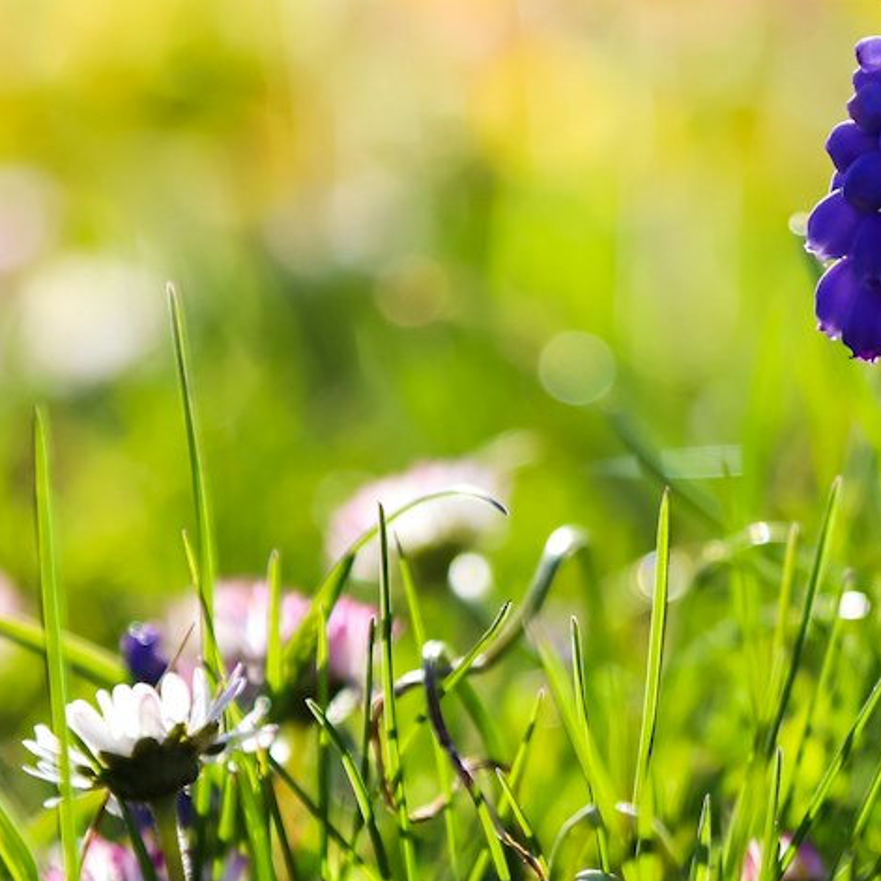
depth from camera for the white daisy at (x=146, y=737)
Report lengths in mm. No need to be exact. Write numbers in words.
Three hundred ninety-four millimetres
